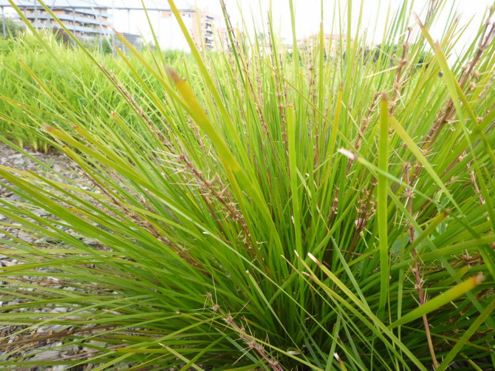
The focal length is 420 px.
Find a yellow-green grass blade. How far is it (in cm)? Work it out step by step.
Location: (383, 203)
Endpoints: (382, 316), (383, 94)
Size in the image = √((383 - 382)² + (316 - 94)²) = 222 px
Physical size ≈ 24.0 cm
Depth = focal length · physical size / size in the image = 420 · 24.0 / 222 = 45.4 cm
